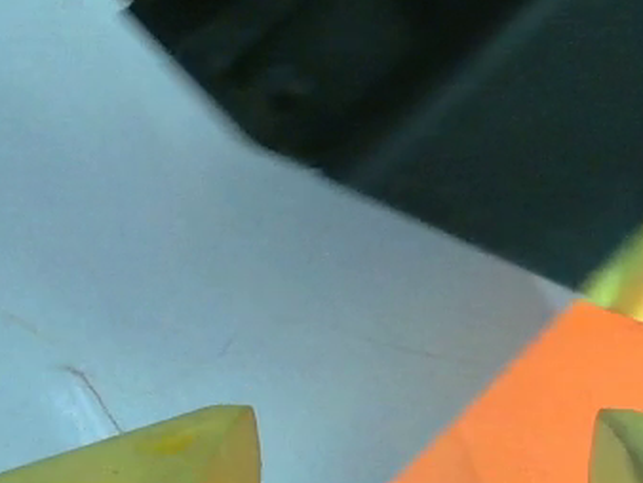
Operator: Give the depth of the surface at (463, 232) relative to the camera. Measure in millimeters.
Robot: About 85 mm.
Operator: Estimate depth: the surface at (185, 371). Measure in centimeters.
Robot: About 17.7 cm.
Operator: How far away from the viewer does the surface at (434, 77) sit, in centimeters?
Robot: About 8.0 cm.
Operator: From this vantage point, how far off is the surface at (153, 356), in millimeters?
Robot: About 180 mm.
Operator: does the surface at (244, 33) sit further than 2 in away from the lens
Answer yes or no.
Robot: Yes.
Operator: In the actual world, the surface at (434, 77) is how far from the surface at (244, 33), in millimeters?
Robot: About 21 mm.
